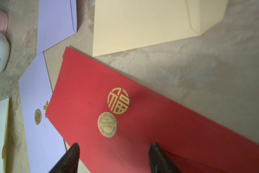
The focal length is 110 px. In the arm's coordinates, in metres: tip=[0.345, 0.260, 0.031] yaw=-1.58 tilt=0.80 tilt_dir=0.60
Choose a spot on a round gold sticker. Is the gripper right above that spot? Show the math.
Round gold sticker: at (107, 127)
Spot straight below the gripper: (124, 146)
Error right in the image ~ -0.020 m
Error up in the image ~ 0.015 m
Image right, in the arm's axes = (cos(yaw), sin(yaw)) = (cos(-1.58), sin(-1.58)) = (-0.009, -1.000)
Image up, in the arm's axes = (-sin(yaw), cos(yaw)) = (1.000, -0.009)
Move = error right * image right + error up * image up = -0.020 * (-0.009, -1.000) + 0.015 * (1.000, -0.009) = (0.015, 0.020) m
Target = tip + move = (0.345, 0.260) + (0.015, 0.020) = (0.360, 0.280) m
Length of the move = sqrt(0.015**2 + 0.020**2) = 0.025 m
Lined up (within 0.02 m)? 0.025 >= 0.02, so no
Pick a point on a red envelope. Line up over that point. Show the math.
Red envelope: at (129, 127)
Spot straight below the gripper: (124, 146)
Error right in the image ~ 0.006 m
Error up in the image ~ 0.017 m
Image right, in the arm's axes = (cos(yaw), sin(yaw)) = (cos(-1.58), sin(-1.58)) = (-0.009, -1.000)
Image up, in the arm's axes = (-sin(yaw), cos(yaw)) = (1.000, -0.009)
Move = error right * image right + error up * image up = 0.006 * (-0.009, -1.000) + 0.017 * (1.000, -0.009) = (0.017, -0.006) m
Target = tip + move = (0.345, 0.260) + (0.017, -0.006) = (0.362, 0.254) m
Length of the move = sqrt(0.017**2 + (-0.006)**2) = 0.018 m
Lined up before moving (within 0.02 m)? 0.018 < 0.02, so yes
